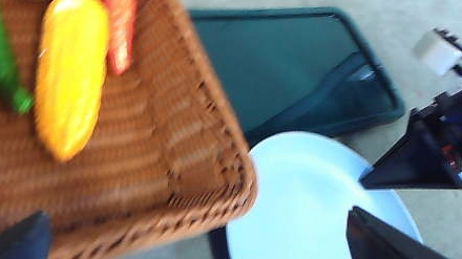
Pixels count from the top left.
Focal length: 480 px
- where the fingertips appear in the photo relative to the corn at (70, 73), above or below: Below.
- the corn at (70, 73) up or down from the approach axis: Down.
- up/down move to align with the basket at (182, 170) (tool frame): 0.102 m down.
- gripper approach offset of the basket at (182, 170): 0.220 m.
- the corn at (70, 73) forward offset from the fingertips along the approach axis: 0.208 m.
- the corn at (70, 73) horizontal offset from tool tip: 0.089 m to the left.
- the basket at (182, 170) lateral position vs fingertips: 0.015 m to the left.
